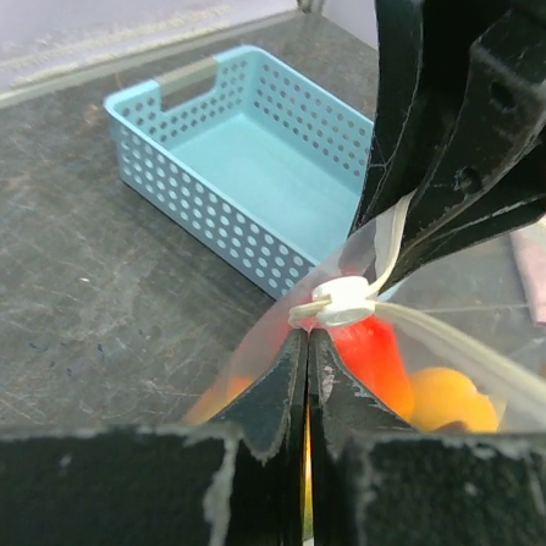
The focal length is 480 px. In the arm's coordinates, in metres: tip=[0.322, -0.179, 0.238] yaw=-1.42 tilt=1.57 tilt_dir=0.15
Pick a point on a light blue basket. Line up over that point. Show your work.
Light blue basket: at (254, 164)
Where the gripper would land: (307, 337)
Error right in the picture ~ -0.012 m
Error up in the picture ~ 0.357 m
Picture right, in the arm's axes = (cos(yaw), sin(yaw)) = (cos(-1.42), sin(-1.42)) = (0.150, -0.989)
Picture up, in the arm's axes = (-sin(yaw), cos(yaw)) = (0.989, 0.150)
Move = error right * picture right + error up * picture up = -0.012 * (0.150, -0.989) + 0.357 * (0.989, 0.150) = (0.351, 0.065) m
Target = tip + move = (0.322, -0.179) + (0.351, 0.065) = (0.673, -0.114) m
Length of the move = sqrt(0.351**2 + 0.065**2) = 0.357 m
Lined up already (within 0.02 m)? 0.357 >= 0.02, so no
